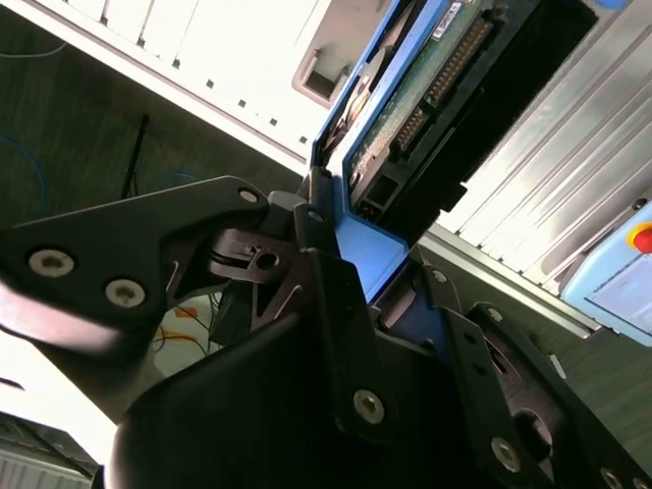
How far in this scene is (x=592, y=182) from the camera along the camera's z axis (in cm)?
49.3

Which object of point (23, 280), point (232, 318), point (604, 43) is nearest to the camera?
point (23, 280)

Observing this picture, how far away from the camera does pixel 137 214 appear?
86mm

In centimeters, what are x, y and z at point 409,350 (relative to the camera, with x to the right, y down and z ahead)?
(2.0, 2.5, 9.4)

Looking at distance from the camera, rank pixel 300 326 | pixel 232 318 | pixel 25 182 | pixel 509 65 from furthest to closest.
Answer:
1. pixel 25 182
2. pixel 232 318
3. pixel 509 65
4. pixel 300 326

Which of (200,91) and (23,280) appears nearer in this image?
(23,280)

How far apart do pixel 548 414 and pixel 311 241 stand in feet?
0.240

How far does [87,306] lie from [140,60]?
0.453 metres

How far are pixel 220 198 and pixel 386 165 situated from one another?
0.053 metres

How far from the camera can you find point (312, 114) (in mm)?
459

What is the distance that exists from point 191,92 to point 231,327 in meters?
0.962

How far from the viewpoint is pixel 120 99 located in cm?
125.6

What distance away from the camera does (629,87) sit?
17.01 inches

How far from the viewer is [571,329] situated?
0.623 meters

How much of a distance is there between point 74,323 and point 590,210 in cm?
59.1

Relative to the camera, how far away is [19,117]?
130.5 cm

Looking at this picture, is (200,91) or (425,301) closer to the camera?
(425,301)

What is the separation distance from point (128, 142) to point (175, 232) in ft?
4.691

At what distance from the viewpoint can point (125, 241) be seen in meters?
0.078

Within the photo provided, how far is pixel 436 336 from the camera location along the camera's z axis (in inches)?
4.03

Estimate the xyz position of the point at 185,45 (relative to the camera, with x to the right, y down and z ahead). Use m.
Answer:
(-0.148, -0.209, 0.424)

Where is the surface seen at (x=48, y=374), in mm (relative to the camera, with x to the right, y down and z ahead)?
(-47, 22, 67)

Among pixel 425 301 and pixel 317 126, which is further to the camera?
pixel 317 126
